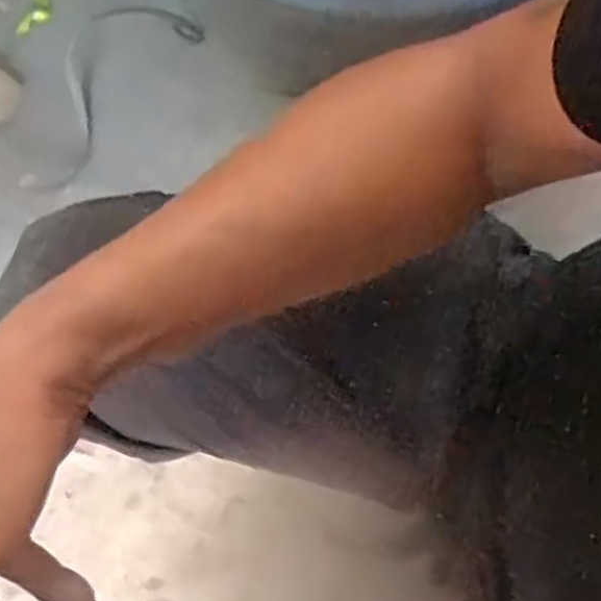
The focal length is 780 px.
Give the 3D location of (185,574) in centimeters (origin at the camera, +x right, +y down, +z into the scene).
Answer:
(-11.3, 26.9, 75.7)

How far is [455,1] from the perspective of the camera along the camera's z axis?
0.751m

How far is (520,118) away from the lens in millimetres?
340

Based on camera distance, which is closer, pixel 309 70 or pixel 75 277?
pixel 75 277

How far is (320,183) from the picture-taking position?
1.083ft

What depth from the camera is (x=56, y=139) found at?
82.4 cm

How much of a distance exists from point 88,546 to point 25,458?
0.532 metres

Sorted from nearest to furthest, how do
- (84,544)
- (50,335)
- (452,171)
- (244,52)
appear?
1. (50,335)
2. (452,171)
3. (84,544)
4. (244,52)

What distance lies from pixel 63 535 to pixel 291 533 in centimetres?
22.4

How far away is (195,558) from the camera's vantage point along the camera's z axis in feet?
2.498

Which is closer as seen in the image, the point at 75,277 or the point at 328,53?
the point at 75,277

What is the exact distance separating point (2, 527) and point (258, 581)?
1.857 ft

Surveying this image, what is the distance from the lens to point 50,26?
847 mm

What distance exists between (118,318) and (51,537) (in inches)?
20.60

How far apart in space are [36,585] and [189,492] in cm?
46.6

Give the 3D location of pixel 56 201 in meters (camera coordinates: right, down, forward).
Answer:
(-0.266, -0.108, 0.834)

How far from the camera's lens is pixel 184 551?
2.493 feet

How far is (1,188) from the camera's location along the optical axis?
0.809m

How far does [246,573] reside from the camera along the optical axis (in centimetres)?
76.8

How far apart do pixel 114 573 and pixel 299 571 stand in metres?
0.183

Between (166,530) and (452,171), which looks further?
(166,530)

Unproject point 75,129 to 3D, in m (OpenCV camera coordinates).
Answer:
(-0.245, -0.186, 0.834)

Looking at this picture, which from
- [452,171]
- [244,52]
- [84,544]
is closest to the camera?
[452,171]
